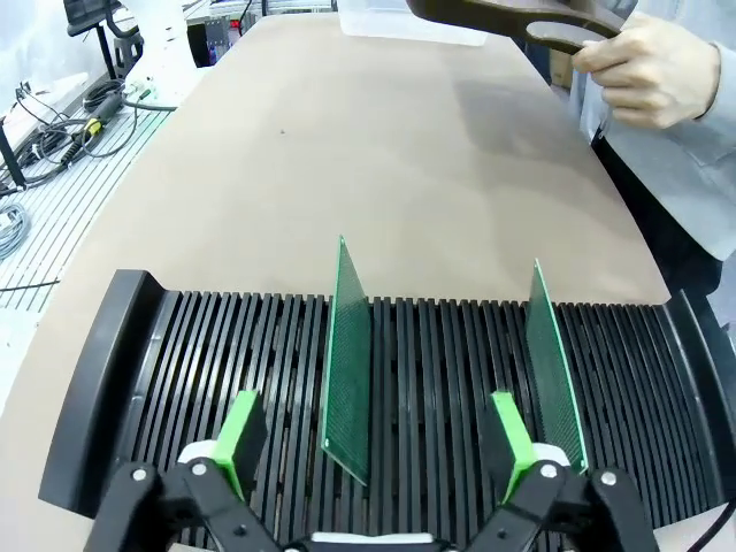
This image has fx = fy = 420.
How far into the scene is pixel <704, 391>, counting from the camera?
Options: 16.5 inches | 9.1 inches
9.1 inches

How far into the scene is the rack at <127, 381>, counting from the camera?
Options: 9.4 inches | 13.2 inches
9.4 inches

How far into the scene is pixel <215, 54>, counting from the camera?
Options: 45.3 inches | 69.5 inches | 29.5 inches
69.5 inches

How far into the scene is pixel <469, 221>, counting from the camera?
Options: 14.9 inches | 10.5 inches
14.9 inches

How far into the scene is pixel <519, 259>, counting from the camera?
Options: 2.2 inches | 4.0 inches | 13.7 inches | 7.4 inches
13.7 inches

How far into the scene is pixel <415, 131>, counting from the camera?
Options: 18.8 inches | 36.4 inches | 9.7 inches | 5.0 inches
18.8 inches

